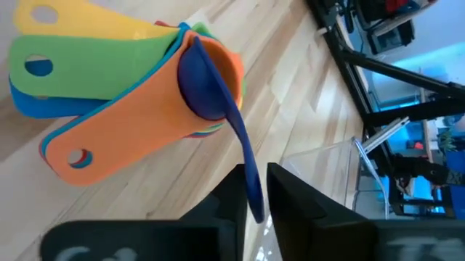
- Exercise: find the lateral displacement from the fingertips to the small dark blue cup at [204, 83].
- That's 1.1 inches to the left.
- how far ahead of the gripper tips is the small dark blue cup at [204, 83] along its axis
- Roughly 1.6 inches.
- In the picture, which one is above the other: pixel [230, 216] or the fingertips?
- The fingertips appear above pixel [230, 216] in the picture.
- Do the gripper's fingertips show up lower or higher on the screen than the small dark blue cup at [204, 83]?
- In the photo, the gripper's fingertips appear lower than the small dark blue cup at [204, 83].
